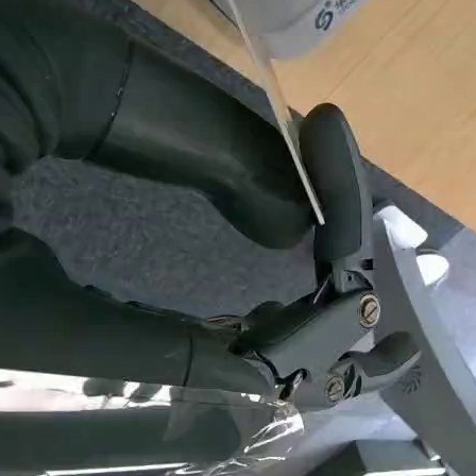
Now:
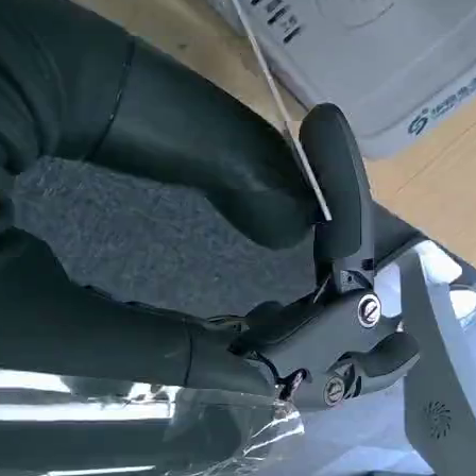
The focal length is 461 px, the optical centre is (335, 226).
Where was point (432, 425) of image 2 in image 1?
[404, 382]
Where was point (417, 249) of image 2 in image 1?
[382, 214]
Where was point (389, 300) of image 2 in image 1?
hidden
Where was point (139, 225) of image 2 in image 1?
[98, 203]
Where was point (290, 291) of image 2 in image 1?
[259, 264]
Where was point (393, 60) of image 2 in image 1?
out of view
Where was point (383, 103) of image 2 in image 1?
out of view
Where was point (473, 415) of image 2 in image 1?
[441, 368]
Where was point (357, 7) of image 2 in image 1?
out of view
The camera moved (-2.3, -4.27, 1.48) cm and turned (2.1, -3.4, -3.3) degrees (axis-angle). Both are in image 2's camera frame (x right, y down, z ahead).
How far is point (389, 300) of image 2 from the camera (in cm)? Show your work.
Same point in image 1: hidden, so can't triangulate
Depth ≈ 161.2 cm
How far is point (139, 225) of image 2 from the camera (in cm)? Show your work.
Same point in image 1: (98, 203)
Lens distortion: small
Without the rotation = (98, 203) rotated by (-2.1, 3.4, 3.3) degrees = (133, 208)
Shift in y = 208 - 225 = -17 px
Pixels from centre = 208 - 226 = -18 px
Depth = (focal length · move down - pixels from centre · move ahead) / shift = (461 · (-4.27) - (-18) · 1.48) / (-17) = (-1968.47 - (-26.64)) / (-17) = -1941.83 / (-17) = 114.2 cm
